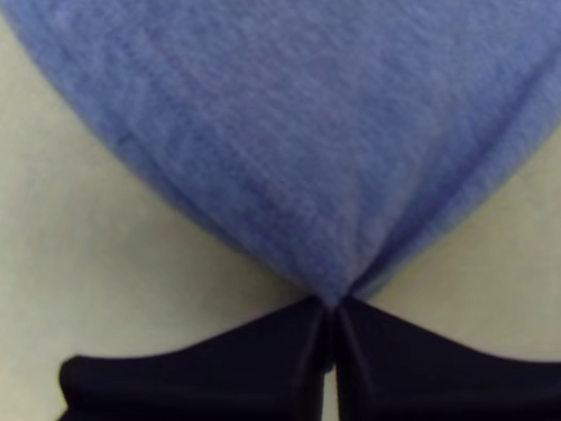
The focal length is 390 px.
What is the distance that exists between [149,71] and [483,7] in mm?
105

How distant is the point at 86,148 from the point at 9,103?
0.03 m

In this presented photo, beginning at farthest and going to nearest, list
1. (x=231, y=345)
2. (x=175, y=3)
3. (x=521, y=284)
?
(x=521, y=284) > (x=175, y=3) > (x=231, y=345)

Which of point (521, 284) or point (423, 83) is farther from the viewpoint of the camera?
point (521, 284)

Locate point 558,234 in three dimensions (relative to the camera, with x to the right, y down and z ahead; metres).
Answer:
(0.107, 0.010, 0.122)

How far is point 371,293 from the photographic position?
118 mm

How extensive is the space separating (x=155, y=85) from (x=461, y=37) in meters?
0.09

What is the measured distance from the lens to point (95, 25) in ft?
0.31

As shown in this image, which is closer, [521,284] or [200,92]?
[200,92]

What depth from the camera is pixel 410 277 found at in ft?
0.39

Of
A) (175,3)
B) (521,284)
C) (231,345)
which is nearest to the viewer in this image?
(231,345)

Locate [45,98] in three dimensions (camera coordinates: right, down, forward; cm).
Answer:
(-7.3, -3.3, 10.0)

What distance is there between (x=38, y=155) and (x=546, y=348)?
0.21m

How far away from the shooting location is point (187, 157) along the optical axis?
103mm

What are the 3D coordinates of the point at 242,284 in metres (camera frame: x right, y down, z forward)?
(-0.011, 0.022, 0.114)

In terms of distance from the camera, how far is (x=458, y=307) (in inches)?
4.83

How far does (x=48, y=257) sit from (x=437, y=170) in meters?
0.12

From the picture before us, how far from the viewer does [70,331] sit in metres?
0.11

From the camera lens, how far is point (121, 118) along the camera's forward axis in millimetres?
100

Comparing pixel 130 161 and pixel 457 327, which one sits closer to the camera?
pixel 130 161

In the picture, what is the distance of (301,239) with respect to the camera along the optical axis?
109mm

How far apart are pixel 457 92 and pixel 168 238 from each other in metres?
0.10

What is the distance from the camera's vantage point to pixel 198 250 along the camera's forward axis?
11.1 centimetres
